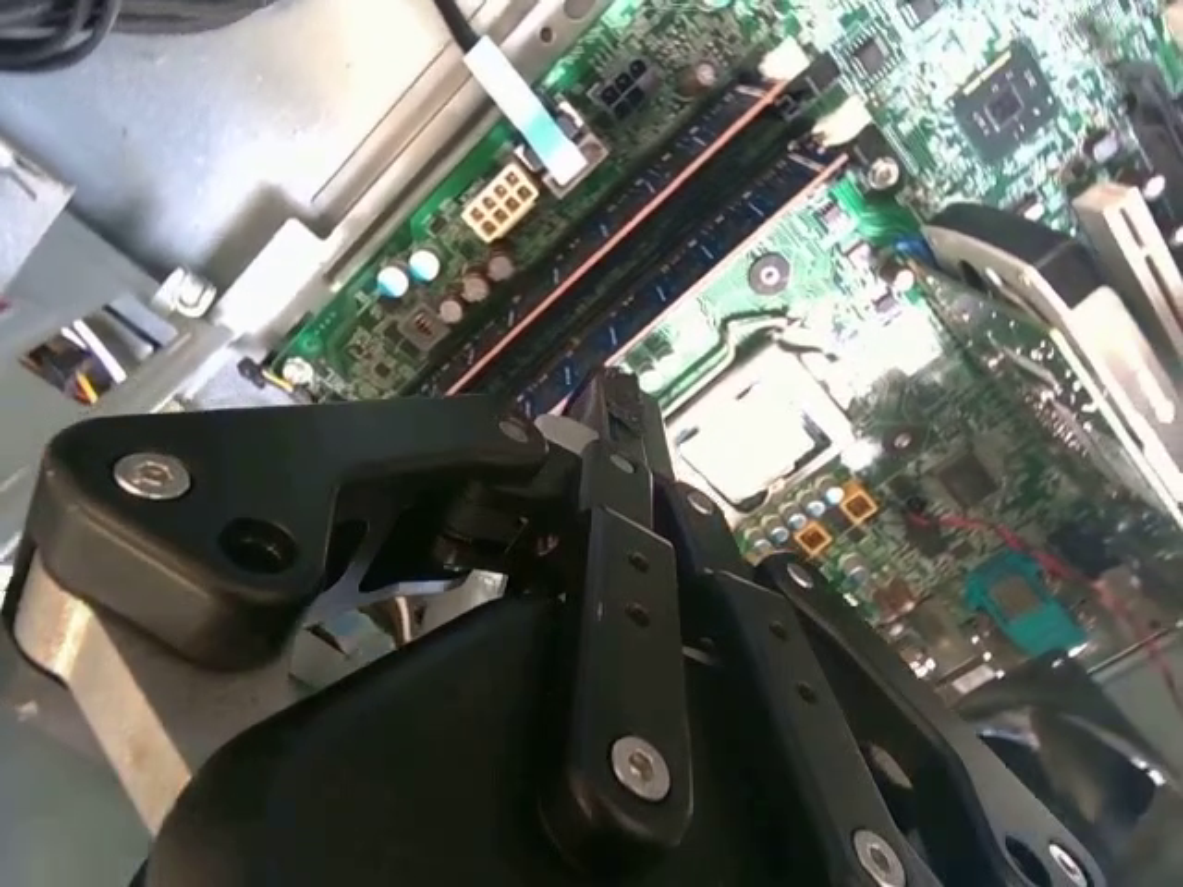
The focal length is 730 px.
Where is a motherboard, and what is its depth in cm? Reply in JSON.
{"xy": [877, 420], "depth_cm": 23.4}
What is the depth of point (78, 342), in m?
0.190
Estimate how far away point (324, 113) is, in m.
0.197
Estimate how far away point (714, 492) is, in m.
0.237
